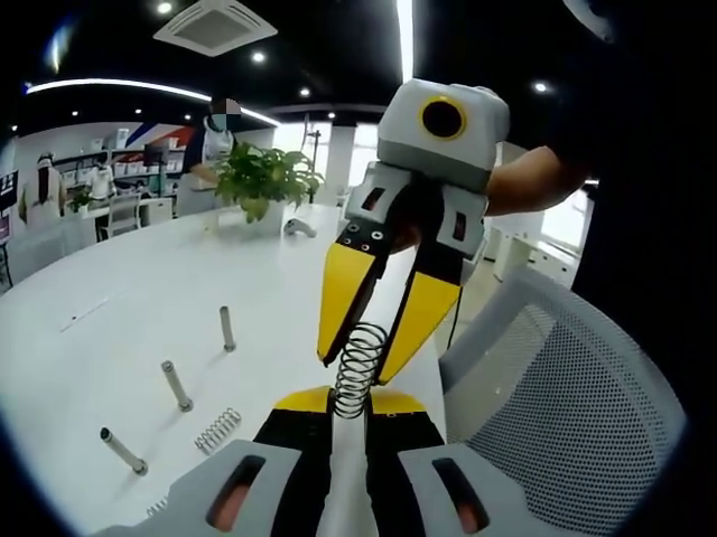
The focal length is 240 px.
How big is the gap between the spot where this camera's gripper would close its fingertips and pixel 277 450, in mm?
68

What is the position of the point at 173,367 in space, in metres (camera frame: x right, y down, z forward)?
(-0.152, 0.075, 0.145)

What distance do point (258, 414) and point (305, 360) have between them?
0.092 meters

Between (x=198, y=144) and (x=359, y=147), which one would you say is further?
(x=359, y=147)

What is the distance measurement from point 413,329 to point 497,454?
19.2 centimetres

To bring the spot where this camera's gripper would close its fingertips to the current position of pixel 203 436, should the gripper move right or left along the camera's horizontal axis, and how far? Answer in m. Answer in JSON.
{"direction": "left", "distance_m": 0.134}

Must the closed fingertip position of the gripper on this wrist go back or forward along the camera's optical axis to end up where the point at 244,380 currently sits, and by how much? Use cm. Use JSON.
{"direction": "forward", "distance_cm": 9.8}

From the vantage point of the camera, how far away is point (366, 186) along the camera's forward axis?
13.1 centimetres

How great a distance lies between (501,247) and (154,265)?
4.250m

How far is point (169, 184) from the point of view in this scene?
11.305 ft

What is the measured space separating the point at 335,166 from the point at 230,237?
466.2 cm

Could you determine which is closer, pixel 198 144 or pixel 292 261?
pixel 292 261

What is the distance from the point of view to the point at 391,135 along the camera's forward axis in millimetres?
125

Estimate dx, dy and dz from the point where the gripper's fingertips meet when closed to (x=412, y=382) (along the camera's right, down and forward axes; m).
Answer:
(0.063, 0.060, 0.131)

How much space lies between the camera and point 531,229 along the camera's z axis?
11.358 feet

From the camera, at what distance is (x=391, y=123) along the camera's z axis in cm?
12.0

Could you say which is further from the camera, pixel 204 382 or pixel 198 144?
pixel 198 144

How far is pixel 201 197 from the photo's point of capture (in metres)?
1.182

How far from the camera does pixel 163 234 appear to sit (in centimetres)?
69.7

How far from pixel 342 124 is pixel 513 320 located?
216.18 inches

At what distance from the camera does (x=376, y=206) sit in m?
0.121

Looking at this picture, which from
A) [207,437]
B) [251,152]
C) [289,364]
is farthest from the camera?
[251,152]

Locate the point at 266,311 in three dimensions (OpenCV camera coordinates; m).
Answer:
(-0.136, 0.052, 0.346)

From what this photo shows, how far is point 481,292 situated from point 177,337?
3094mm

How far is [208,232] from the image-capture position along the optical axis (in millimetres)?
771

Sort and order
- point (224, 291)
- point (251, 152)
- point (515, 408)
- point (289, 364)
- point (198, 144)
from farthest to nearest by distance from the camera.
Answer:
point (198, 144) > point (251, 152) > point (224, 291) > point (289, 364) > point (515, 408)

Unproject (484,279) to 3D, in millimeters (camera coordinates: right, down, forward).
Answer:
(1989, 18, 3239)
